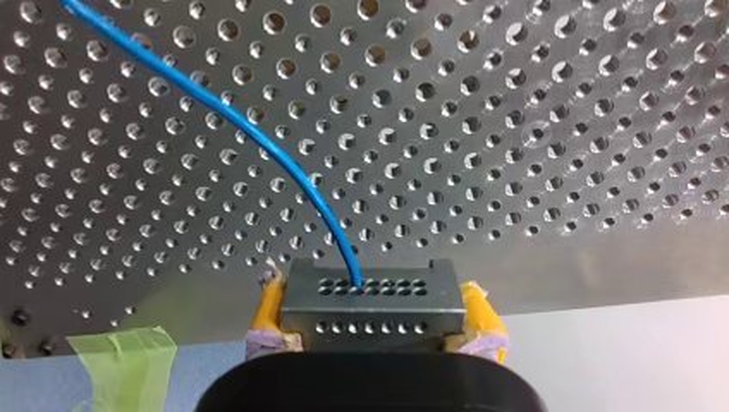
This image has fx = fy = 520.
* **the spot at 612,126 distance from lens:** 24.5 cm
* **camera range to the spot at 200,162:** 26.1 cm
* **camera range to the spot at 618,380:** 47.7 cm
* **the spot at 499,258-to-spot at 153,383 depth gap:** 5.4 cm
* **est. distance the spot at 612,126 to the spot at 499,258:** 9.4 cm
